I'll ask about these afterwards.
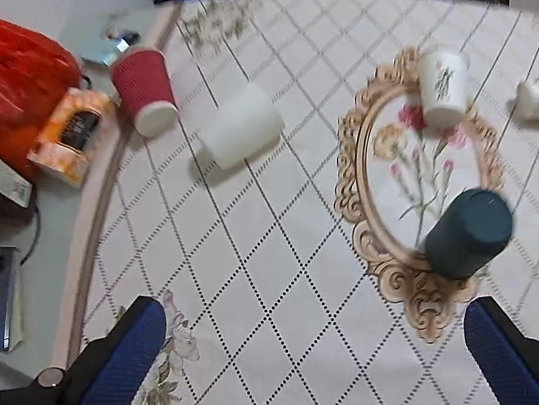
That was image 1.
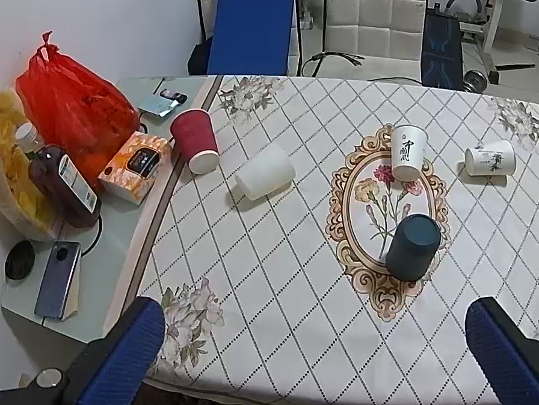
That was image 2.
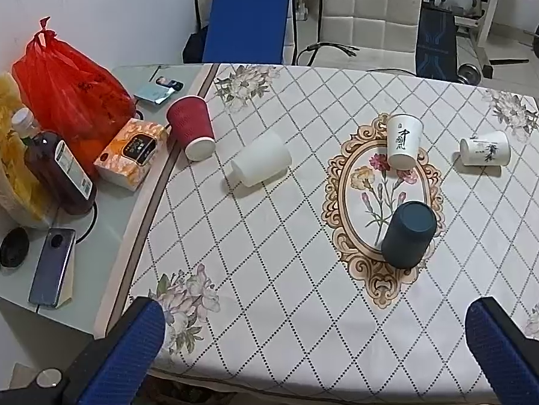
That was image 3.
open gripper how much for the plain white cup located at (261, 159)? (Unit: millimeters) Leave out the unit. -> 70
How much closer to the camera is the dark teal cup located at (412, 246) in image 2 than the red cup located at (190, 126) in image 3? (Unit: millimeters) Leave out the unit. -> 177
